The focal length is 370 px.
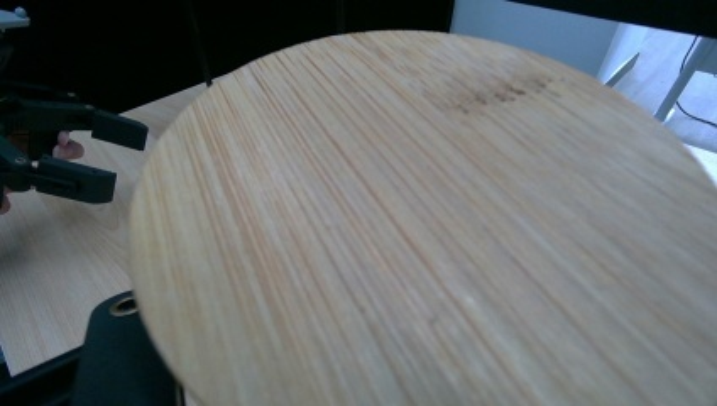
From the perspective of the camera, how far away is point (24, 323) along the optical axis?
25.3 centimetres

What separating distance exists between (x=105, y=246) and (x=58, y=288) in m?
0.045

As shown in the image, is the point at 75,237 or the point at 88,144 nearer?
the point at 75,237

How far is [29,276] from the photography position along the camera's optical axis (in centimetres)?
28.3

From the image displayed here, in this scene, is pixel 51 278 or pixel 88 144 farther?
pixel 88 144

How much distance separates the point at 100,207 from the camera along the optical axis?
343 mm

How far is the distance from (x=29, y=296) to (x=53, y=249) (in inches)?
1.87

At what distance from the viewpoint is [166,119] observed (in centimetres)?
46.7

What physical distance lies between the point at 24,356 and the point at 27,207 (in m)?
0.172

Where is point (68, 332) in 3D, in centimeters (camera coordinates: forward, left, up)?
(24.8, 19.7, -8.8)

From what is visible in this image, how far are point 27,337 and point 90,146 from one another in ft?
0.823

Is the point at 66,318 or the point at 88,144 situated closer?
the point at 66,318

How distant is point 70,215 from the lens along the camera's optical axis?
335 mm

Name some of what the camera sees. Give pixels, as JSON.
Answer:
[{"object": "lid", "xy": [423, 220]}]

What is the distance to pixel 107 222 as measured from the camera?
328 mm

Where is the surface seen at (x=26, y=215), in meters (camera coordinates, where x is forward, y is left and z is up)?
(0.336, 0.305, -0.012)

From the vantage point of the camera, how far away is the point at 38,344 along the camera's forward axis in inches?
9.53

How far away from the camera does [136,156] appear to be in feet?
1.332
